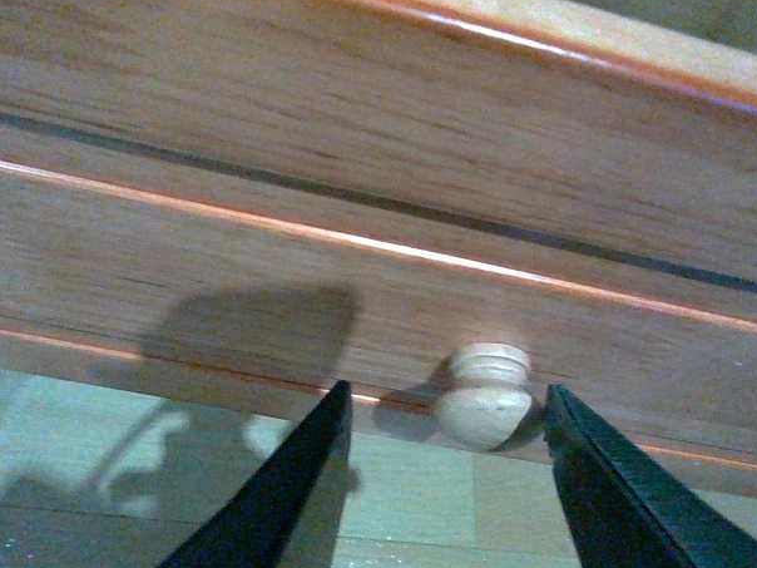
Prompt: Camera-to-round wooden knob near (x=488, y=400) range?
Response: 9.1 centimetres

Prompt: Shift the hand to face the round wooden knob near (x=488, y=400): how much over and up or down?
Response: 0.7 centimetres to the right, 0.7 centimetres up

